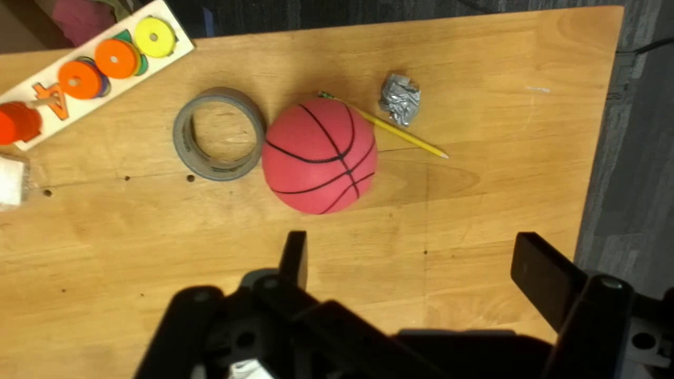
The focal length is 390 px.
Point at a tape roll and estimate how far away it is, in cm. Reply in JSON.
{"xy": [211, 169], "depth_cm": 42.1}
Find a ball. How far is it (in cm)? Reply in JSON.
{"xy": [319, 149], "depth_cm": 34.5}
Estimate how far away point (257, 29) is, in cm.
119.2
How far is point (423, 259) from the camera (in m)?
0.540
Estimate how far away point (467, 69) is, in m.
0.446
